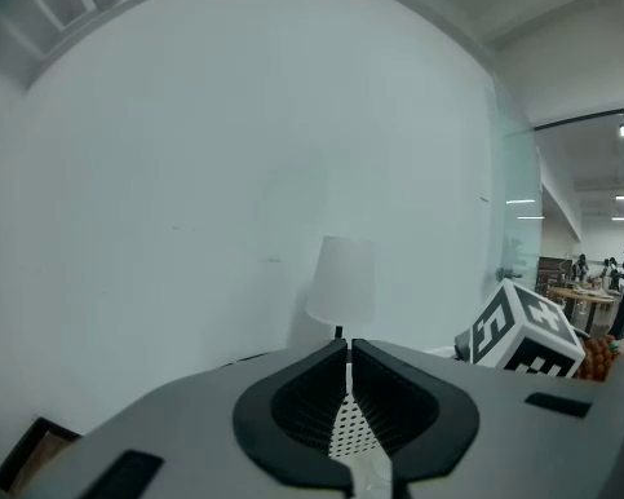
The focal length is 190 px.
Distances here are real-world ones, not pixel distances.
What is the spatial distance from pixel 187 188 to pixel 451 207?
999 mm

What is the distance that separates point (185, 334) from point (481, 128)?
1.667 m

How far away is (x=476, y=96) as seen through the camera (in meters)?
0.728

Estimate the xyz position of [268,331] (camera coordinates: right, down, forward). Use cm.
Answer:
(-14.1, 25.4, 59.3)

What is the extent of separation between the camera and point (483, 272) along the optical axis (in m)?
0.825

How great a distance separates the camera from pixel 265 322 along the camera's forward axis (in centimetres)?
58.9

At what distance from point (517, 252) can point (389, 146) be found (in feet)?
3.729

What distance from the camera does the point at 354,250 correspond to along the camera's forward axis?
38.3 cm

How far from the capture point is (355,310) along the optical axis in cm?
37.7

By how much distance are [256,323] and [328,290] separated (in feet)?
1.044

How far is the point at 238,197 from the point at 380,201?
1.508ft

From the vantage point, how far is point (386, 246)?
66.1 centimetres

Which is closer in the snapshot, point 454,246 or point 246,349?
point 246,349

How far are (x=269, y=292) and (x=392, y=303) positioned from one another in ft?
1.468

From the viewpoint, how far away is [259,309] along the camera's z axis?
22.93 inches

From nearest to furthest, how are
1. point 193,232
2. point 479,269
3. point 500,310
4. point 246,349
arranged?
point 500,310, point 193,232, point 246,349, point 479,269

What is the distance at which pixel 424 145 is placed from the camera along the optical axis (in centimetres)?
66.4

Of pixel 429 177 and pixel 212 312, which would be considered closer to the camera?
pixel 212 312

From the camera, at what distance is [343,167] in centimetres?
60.1

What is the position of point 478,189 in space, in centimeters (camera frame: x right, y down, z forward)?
(86.2, -31.9, 76.6)

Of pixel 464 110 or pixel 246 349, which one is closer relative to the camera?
pixel 246 349

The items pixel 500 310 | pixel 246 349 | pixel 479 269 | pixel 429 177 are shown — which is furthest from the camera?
pixel 479 269

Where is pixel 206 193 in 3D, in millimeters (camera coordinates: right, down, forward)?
(-302, -154, 522)
